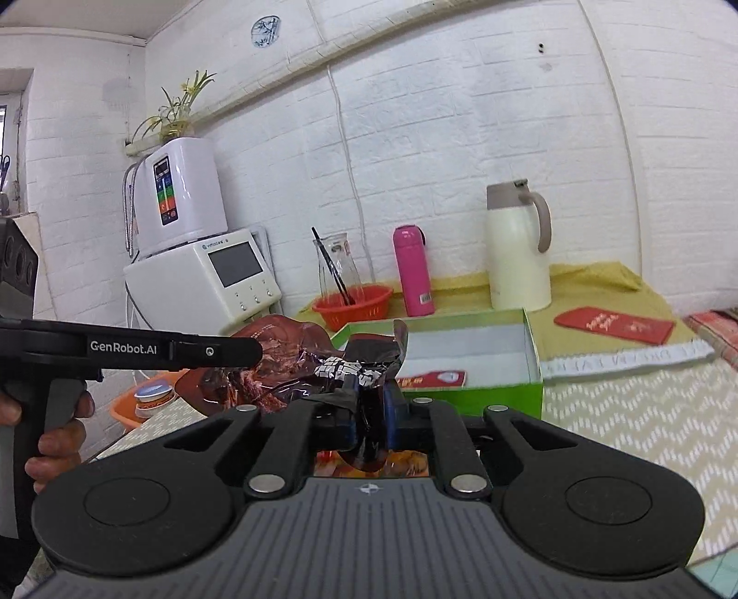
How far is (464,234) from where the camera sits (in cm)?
75.8

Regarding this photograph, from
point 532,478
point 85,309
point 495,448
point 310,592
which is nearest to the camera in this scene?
point 310,592

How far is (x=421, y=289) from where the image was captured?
741mm

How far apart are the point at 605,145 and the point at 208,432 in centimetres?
84.3

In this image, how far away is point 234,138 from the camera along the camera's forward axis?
0.89 meters

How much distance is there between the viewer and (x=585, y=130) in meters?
0.58

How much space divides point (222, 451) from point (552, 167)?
790mm

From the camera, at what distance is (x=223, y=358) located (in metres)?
0.18

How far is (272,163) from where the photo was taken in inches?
34.38

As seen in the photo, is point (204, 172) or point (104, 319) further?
point (104, 319)

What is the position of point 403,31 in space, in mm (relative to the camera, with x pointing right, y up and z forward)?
(81, 654, 649)

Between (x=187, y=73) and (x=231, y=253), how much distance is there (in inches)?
28.38

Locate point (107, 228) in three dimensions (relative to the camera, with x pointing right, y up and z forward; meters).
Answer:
(-0.884, 0.240, 0.890)

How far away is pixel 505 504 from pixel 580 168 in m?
0.79

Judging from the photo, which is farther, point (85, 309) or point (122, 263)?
point (122, 263)

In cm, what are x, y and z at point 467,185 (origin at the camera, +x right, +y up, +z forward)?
(21.7, 25.6, 72.3)

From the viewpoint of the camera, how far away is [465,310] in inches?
28.62

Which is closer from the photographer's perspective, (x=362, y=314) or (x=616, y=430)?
(x=616, y=430)

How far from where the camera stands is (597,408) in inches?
11.85

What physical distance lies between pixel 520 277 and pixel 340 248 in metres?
0.38

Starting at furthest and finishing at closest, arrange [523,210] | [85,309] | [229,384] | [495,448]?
1. [85,309]
2. [523,210]
3. [229,384]
4. [495,448]

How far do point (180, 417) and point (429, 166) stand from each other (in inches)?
28.17

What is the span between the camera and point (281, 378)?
196 millimetres
